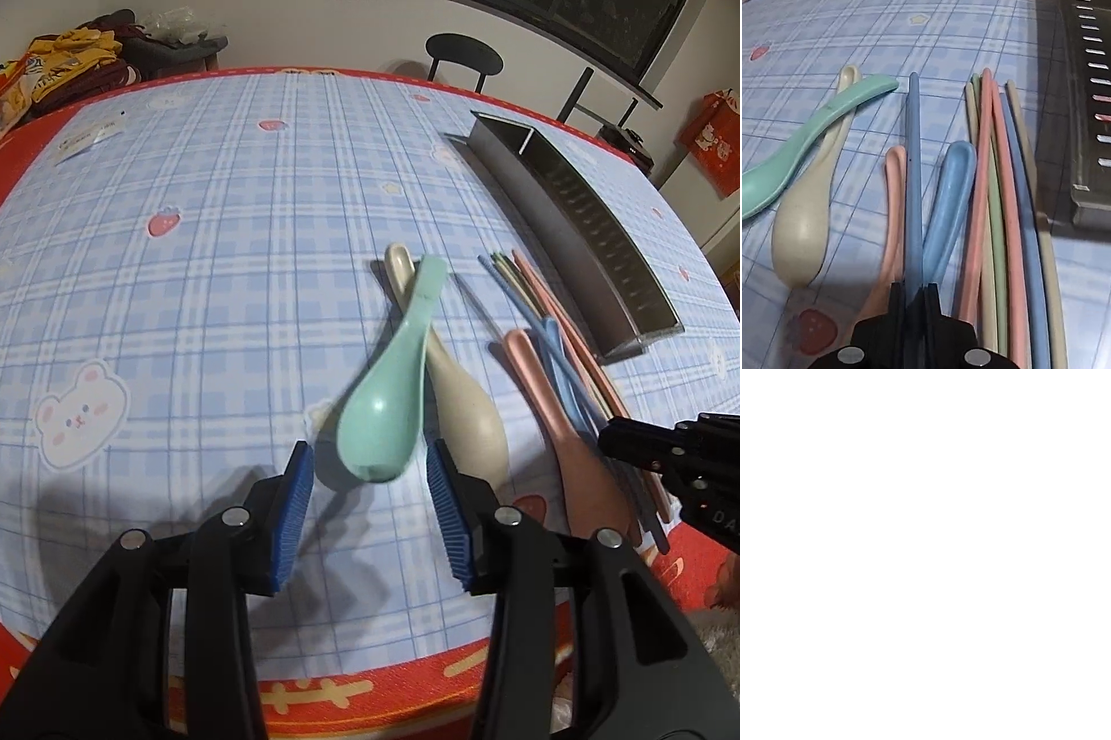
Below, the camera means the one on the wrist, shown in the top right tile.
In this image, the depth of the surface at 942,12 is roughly 25.6 cm.
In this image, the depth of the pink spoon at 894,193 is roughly 17.3 cm.
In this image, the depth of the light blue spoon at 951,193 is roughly 15.8 cm.
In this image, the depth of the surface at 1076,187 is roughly 11.4 cm.
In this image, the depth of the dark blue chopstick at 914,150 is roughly 17.9 cm.
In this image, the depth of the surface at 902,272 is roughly 14.9 cm.
